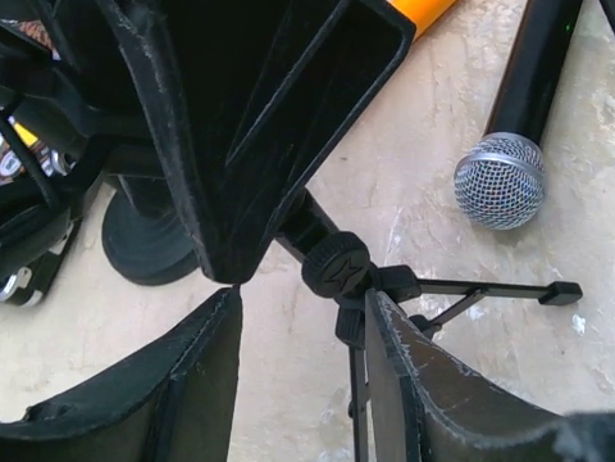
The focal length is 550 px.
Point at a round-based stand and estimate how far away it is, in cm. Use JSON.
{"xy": [147, 240], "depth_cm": 40.1}
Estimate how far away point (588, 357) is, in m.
0.279
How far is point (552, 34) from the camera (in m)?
0.340
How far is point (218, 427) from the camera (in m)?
0.118
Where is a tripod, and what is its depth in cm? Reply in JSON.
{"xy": [340, 272], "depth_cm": 17.3}
